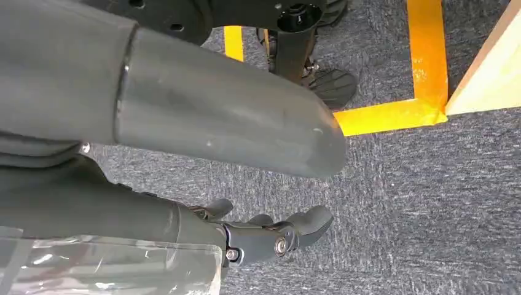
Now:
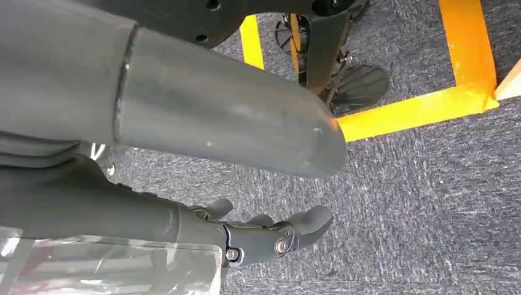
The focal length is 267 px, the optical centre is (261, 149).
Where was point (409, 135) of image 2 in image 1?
[369, 139]
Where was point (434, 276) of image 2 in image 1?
[377, 267]
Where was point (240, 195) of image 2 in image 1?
[212, 182]
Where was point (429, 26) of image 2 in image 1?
[397, 39]
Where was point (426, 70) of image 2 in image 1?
[390, 80]
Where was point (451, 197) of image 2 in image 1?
[399, 199]
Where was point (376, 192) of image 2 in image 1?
[336, 189]
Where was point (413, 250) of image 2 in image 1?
[362, 243]
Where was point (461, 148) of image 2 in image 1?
[412, 155]
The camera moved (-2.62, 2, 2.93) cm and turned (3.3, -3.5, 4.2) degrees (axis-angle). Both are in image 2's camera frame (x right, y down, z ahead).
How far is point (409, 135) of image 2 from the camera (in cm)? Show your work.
Match in image 1: (369, 139)
Lens distortion: small
Without the rotation = (369, 139) rotated by (-3.3, 3.5, -4.2) degrees = (388, 146)
Disparity in x = 388 - 409 = -21 px
Pixels from centre = 388 - 261 = 127 px
Depth = (focal length × move right - pixels from centre × move ahead) / disparity = (267 × (-2.62) - 127 × 2.93) / (-21) = (-699.54 - 372.11) / (-21) = -1071.65 / (-21) = 51.0 cm
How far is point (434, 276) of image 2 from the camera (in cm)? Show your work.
Match in image 1: (377, 267)
Lens distortion: small
Without the rotation = (377, 267) rotated by (-3.3, 3.5, -4.2) degrees = (410, 280)
Disparity in x = 410 - 434 = -24 px
Pixels from centre = 410 - 261 = 149 px
Depth = (focal length × move right - pixels from centre × move ahead) / disparity = (267 × (-2.62) - 149 × 2.93) / (-24) = (-699.54 - 436.57) / (-24) = -1136.11 / (-24) = 47.3 cm
